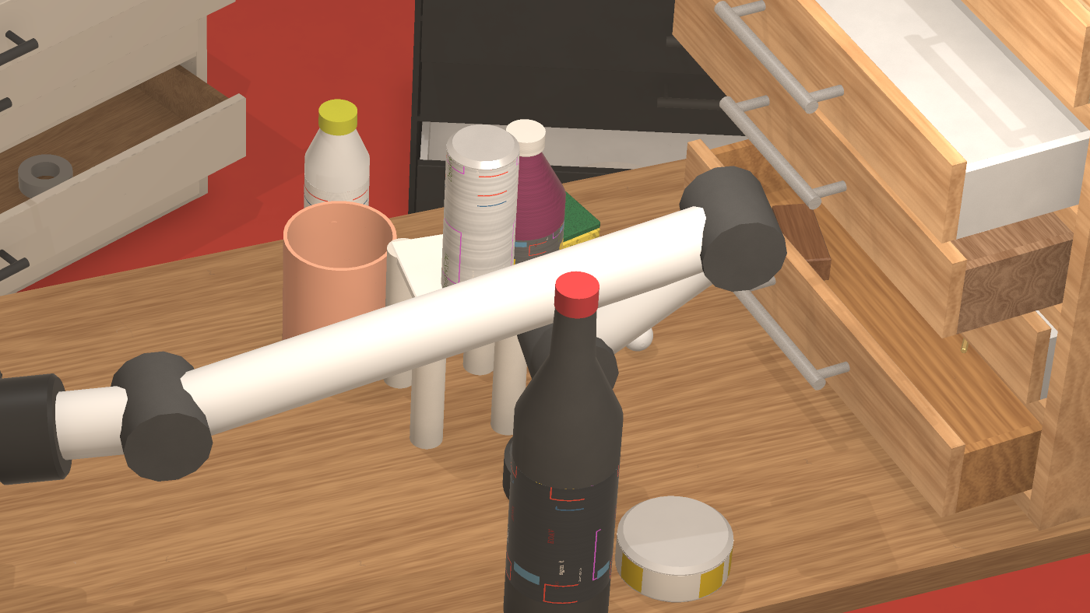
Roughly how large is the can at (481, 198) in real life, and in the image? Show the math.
Real size ~ 11.4 cm
Edge pixels: (478, 276), (484, 124)
Size in pixels = sqrt((484 - 478)**2 + (276 - 124)**2) = 152 px
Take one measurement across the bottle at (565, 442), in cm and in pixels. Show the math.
Real size ~ 7.5 cm
Edge pixels: (512, 440), (620, 446)
Size in pixels = sqrt((620 - 512)**2 + (446 - 440)**2) = 108 px
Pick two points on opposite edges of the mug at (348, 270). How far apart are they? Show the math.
Real size ~ 7.9 cm
Edge pixels: (283, 270), (385, 270)
Size in pixels = 385 - 283 = 102 px
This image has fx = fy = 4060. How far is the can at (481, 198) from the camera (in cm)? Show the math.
Distance from the camera = focal length * real size / size in pixels = 4060 * 11.4 / 152 = 304.5 cm
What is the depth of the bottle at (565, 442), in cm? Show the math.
Distance from the camera = focal length * real size / size in pixels = 4060 * 7.5 / 108 = 281.9 cm
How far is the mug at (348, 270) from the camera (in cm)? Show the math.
Distance from the camera = focal length * real size / size in pixels = 4060 * 7.9 / 102 = 314.5 cm
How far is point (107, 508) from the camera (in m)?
2.994
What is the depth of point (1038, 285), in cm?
289.8
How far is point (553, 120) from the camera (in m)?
4.505
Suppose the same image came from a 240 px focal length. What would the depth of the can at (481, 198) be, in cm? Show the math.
Distance from the camera = focal length * real size / size in pixels = 240 * 11.4 / 152 = 18.0 cm
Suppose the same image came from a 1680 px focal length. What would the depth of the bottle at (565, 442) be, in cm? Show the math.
Distance from the camera = focal length * real size / size in pixels = 1680 * 7.5 / 108 = 116.7 cm
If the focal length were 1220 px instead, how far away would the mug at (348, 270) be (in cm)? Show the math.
Distance from the camera = focal length * real size / size in pixels = 1220 * 7.9 / 102 = 94.5 cm
